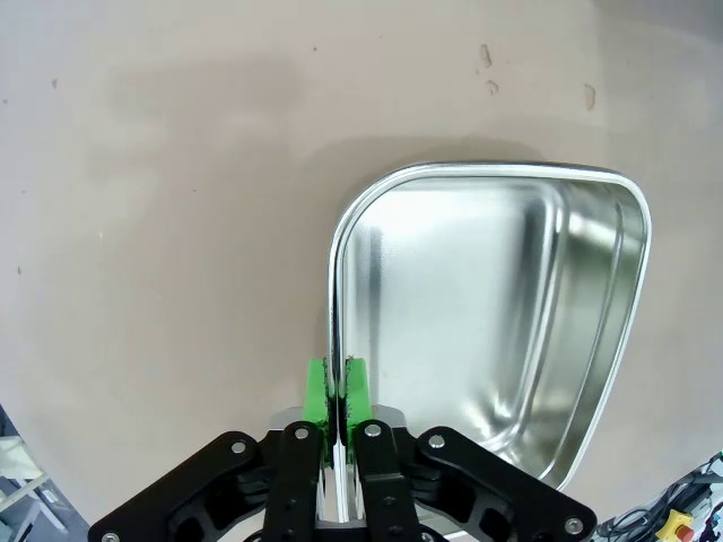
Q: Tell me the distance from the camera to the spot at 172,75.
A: 14.1 cm
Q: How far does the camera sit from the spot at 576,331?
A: 20.0 cm
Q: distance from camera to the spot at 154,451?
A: 21.1 cm
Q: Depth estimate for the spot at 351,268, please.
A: 18.2 cm
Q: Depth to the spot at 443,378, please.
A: 21.0 cm
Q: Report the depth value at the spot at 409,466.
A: 9.9 cm
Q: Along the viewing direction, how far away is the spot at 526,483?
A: 8.3 cm
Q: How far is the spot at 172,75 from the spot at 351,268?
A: 11.5 cm
